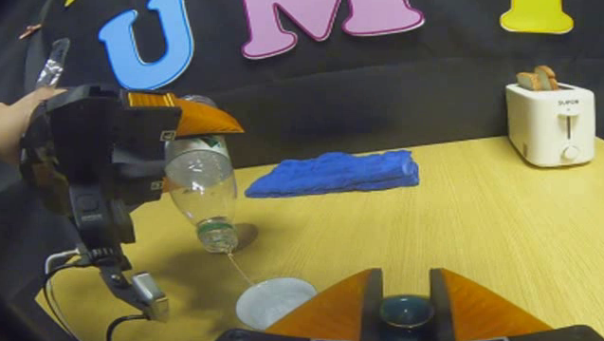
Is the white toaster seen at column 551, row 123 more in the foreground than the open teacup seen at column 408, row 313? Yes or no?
No
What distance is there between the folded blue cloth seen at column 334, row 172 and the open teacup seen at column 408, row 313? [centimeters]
Around 52.1cm, point to point.
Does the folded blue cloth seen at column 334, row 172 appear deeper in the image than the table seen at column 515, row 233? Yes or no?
Yes
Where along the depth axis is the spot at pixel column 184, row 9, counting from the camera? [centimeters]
That's 63.3cm.
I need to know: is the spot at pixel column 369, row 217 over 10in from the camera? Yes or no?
Yes
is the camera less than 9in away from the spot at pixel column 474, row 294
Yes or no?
Yes
